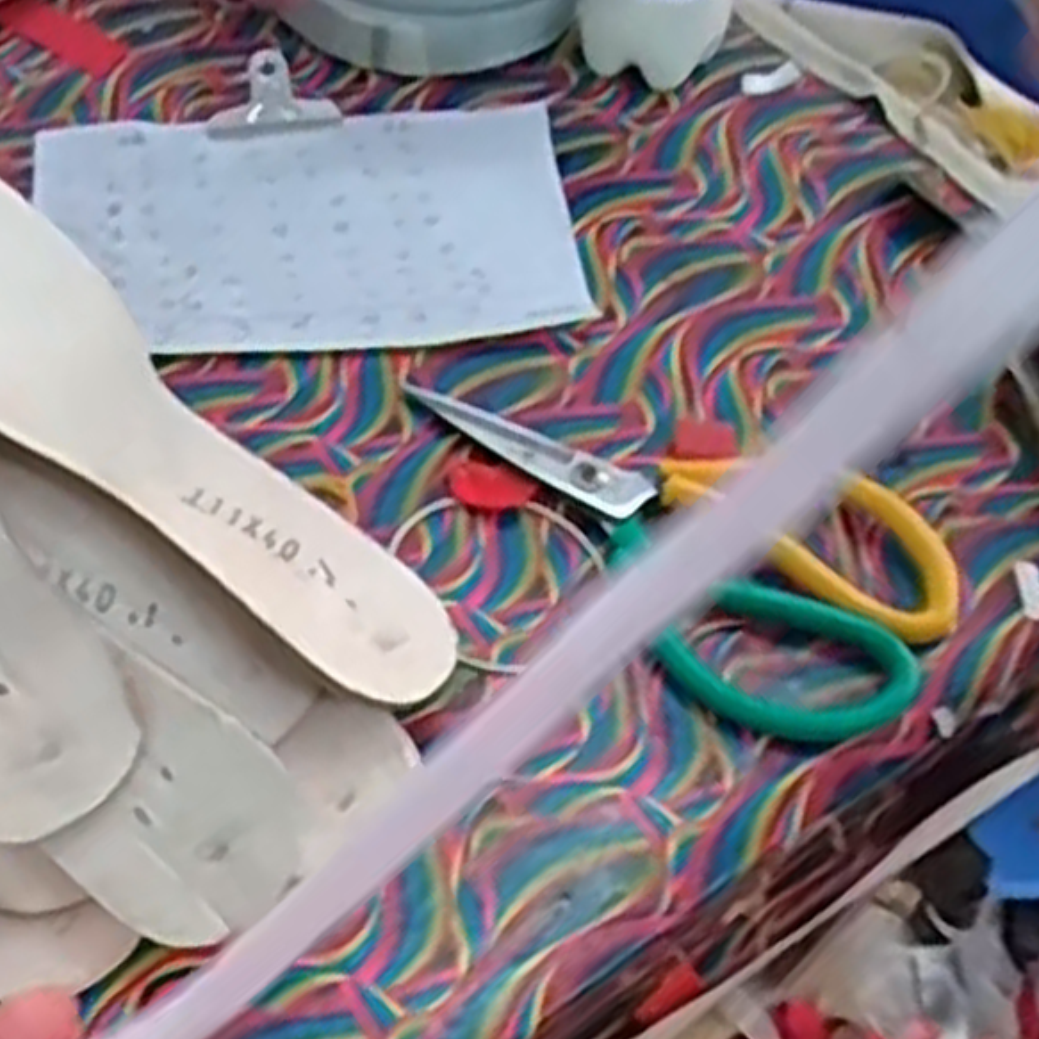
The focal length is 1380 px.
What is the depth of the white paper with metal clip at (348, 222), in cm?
53.7
